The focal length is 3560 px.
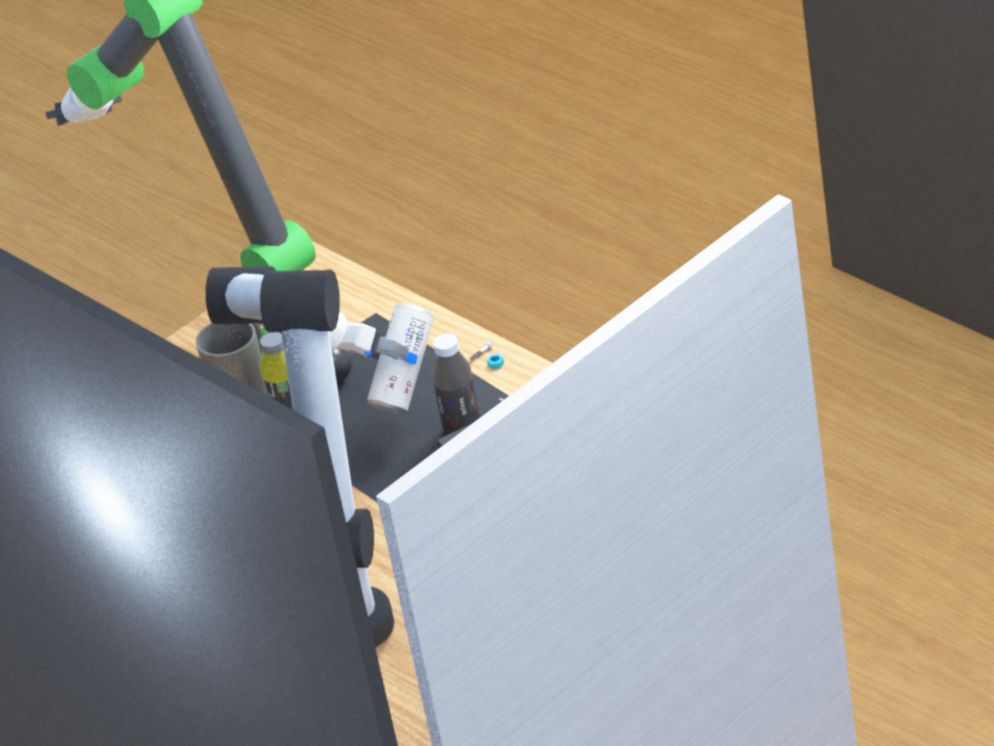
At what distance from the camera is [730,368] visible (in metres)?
4.129

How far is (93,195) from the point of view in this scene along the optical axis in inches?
261.49

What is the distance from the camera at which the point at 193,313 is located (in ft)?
20.689

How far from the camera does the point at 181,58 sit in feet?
14.848

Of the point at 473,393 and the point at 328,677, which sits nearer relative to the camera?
the point at 328,677

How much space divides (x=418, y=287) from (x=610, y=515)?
2237 mm

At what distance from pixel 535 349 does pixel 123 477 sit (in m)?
2.103

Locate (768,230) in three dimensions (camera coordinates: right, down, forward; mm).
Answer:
(311, -164, 4083)

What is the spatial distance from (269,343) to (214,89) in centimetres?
33.1

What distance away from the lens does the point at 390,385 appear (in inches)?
177.62

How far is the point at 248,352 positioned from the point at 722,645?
743 mm

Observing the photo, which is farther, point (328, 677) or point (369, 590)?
point (369, 590)

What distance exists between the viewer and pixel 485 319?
20.231 feet

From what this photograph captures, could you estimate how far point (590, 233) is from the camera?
631.7cm

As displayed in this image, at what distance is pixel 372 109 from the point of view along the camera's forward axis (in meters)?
6.726

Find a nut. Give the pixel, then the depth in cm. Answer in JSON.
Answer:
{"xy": [495, 361], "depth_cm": 465.4}

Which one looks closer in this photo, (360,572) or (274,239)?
(360,572)

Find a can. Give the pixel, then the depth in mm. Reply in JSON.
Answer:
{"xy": [399, 372], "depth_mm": 4515}

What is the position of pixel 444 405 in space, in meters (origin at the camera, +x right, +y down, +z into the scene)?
(-0.067, 0.041, 4.515)
